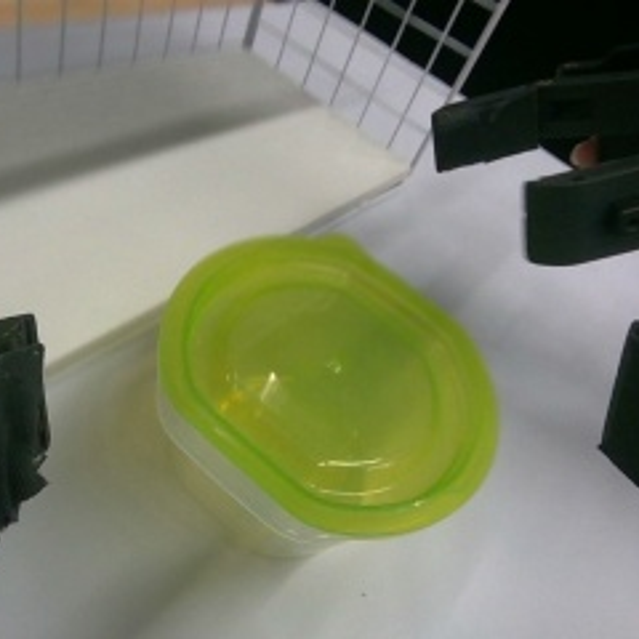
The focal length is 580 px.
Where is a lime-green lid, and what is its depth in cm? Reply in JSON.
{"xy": [323, 376], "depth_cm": 17.9}
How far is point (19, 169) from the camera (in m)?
0.25
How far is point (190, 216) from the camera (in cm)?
26.9
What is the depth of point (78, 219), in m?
0.24
